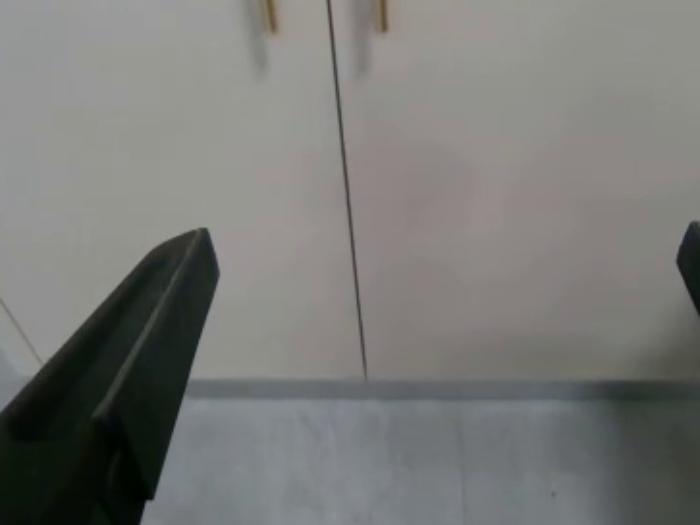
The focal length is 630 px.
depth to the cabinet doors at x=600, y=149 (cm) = 55
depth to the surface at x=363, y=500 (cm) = 78
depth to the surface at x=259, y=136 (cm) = 57
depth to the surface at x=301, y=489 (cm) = 80
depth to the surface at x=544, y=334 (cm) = 71
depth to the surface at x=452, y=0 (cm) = 47
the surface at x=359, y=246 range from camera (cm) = 64
